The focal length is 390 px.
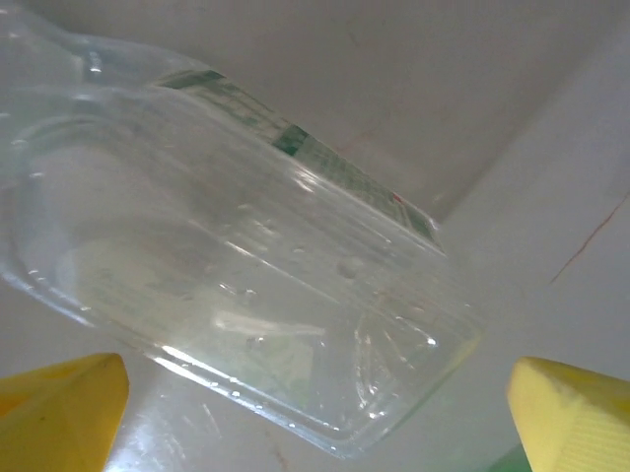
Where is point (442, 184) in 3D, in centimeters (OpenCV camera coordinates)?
(4.0, -1.6, 12.2)

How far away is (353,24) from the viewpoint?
0.344 feet

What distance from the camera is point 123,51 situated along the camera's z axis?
112 mm

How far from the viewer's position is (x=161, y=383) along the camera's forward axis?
0.17m

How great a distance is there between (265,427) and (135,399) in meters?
0.06

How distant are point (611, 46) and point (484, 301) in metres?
0.08

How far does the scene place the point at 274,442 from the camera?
181mm

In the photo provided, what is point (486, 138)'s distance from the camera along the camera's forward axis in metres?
0.12

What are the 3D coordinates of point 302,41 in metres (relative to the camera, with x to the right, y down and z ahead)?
(-0.004, -0.054, 0.108)

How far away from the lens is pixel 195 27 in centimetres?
10.8

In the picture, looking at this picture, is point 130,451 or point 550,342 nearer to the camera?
point 550,342

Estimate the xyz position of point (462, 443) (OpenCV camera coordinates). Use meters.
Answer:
(0.066, 0.093, 0.172)

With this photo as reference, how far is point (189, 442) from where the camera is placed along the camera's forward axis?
0.608 ft

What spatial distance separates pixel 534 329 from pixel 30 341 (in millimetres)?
206

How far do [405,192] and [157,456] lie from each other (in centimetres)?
17.8

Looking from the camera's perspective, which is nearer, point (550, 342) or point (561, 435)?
point (561, 435)

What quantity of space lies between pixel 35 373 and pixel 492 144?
13.0cm

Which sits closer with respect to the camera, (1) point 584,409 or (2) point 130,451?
(1) point 584,409

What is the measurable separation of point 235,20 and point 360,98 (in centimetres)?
4.1

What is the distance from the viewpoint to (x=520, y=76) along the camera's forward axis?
0.11m

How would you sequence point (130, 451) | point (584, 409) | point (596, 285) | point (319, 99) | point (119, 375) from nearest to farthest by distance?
point (584, 409) → point (119, 375) → point (319, 99) → point (596, 285) → point (130, 451)

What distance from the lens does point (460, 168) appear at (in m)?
0.12

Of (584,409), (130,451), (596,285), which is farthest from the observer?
(130,451)
